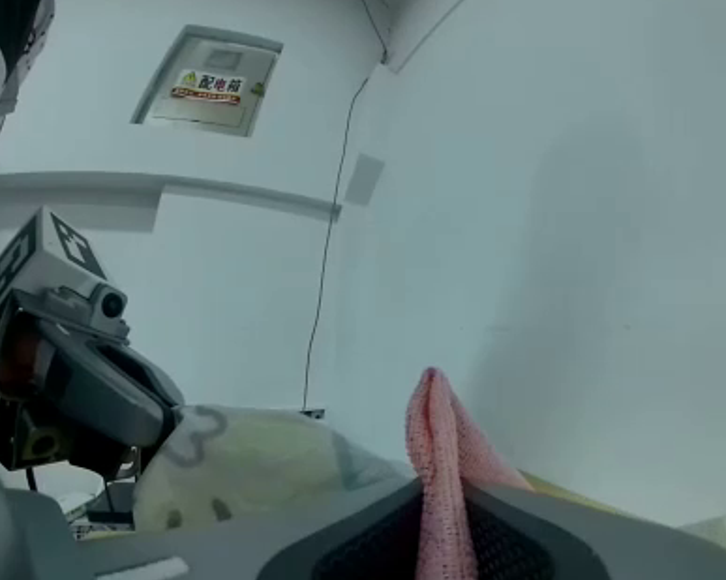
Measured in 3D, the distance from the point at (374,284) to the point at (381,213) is 25.2cm.
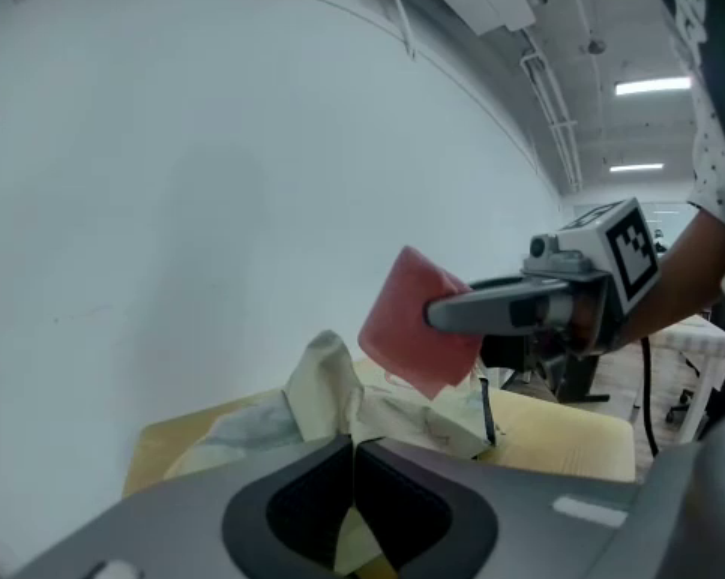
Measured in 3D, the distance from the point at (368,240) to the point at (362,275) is 10.4cm.
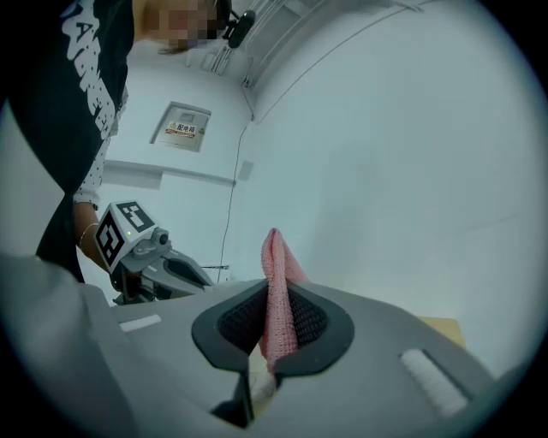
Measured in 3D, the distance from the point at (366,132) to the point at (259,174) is 79.8cm.
